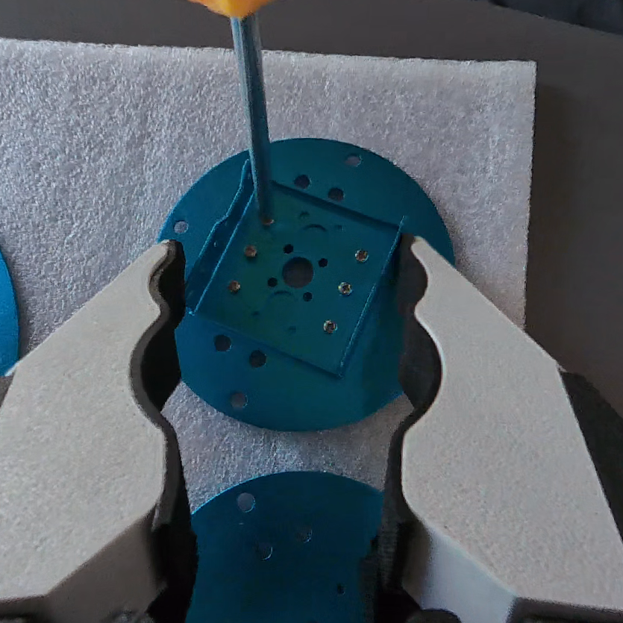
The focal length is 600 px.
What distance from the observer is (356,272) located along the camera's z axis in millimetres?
156

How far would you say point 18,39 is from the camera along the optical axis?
189 millimetres

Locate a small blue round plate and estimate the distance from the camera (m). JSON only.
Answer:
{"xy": [280, 380], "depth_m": 0.151}

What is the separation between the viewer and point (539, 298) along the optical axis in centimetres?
15.7

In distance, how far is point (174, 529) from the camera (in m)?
0.073

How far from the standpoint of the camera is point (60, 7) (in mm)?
192

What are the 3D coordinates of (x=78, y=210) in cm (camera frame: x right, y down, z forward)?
(-6.7, -3.0, 17.0)

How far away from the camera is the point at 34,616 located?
6.2cm

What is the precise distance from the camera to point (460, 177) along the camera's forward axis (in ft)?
0.542

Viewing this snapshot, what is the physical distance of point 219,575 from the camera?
14.1cm

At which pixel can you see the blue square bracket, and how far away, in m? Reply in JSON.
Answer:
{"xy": [292, 285], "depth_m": 0.157}

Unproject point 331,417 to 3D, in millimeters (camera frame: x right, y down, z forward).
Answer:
(5, 26, 148)

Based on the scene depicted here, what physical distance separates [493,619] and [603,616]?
0.42 inches
